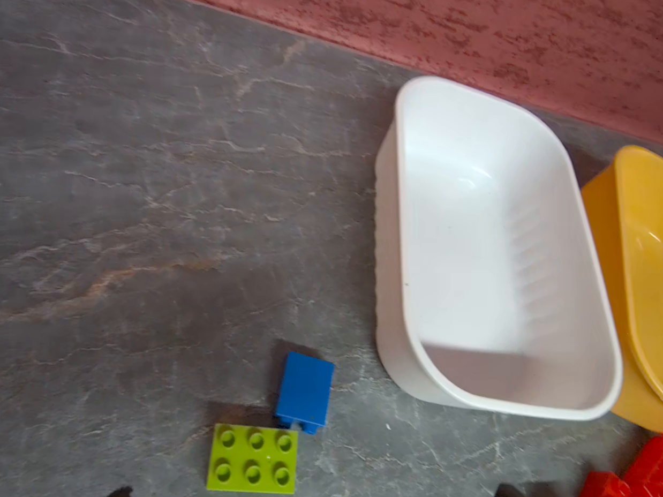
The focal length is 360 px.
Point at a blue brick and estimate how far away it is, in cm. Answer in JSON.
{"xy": [304, 393], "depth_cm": 22.7}
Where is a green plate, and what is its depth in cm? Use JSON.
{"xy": [253, 457], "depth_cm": 20.2}
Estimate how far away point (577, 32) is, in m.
0.391
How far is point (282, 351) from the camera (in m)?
0.249
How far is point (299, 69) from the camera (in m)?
0.347
